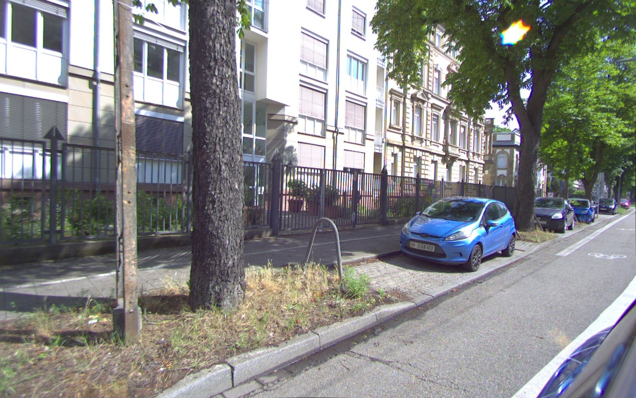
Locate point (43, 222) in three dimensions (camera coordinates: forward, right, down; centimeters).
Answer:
(578, -475, 46)

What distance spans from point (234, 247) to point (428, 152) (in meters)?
23.2

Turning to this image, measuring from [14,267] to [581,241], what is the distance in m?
15.3

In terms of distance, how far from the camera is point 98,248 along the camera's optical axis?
6.23m

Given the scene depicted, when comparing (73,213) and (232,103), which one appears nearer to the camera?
(232,103)

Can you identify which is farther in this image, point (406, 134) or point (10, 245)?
point (406, 134)

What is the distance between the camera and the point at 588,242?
36.6ft

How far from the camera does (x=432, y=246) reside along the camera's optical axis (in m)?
6.76

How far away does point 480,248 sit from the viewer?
6866mm

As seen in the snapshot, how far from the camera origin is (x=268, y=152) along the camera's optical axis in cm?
1675

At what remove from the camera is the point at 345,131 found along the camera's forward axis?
20.0 meters

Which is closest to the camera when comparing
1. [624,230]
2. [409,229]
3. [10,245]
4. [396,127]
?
[10,245]

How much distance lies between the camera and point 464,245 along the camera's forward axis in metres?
6.57

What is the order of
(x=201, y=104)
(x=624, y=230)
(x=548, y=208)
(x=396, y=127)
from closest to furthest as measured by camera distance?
(x=201, y=104) < (x=548, y=208) < (x=624, y=230) < (x=396, y=127)

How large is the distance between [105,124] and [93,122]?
333 millimetres

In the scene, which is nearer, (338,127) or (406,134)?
(338,127)

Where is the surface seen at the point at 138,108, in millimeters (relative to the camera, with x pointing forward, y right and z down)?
(2801, -1488, -711)

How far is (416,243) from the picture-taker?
23.1ft

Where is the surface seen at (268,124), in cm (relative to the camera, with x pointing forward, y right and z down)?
(1674, -232, -345)

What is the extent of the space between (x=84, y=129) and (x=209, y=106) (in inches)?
398

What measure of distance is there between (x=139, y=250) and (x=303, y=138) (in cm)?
1210

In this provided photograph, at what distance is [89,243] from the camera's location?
6.15 m

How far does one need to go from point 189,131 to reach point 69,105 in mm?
3986
